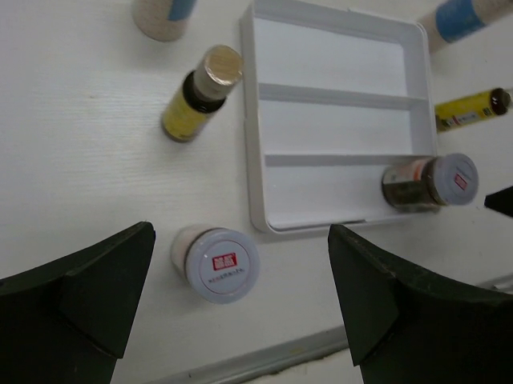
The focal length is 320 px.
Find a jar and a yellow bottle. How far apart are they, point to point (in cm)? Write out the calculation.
Jar: pixel (430, 183), depth ~ 36.2 cm
Yellow bottle: pixel (489, 104), depth ~ 39.3 cm
Offset in the image plane ~ 13.9 cm
Depth offset = 39.3 - 36.2 = 3.1 cm
Straight-line distance = sqrt(offset in the image plane**2 + depth offset**2) = sqrt(13.9**2 + 3.1**2) = 14.2 cm
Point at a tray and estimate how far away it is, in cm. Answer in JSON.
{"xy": [339, 108], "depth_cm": 42.2}
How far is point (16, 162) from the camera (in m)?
0.283
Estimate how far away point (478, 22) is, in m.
0.415
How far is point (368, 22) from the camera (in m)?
0.431
